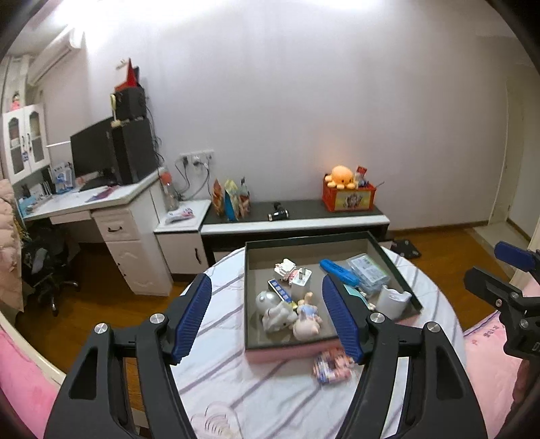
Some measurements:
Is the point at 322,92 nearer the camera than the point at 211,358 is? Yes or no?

No

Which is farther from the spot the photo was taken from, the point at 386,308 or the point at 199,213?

The point at 199,213

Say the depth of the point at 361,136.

1252 millimeters

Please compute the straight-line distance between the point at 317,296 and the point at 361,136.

1295 millimeters

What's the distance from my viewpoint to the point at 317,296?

355 millimeters

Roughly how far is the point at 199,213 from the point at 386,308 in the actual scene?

1189 millimeters

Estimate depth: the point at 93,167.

1099 millimeters

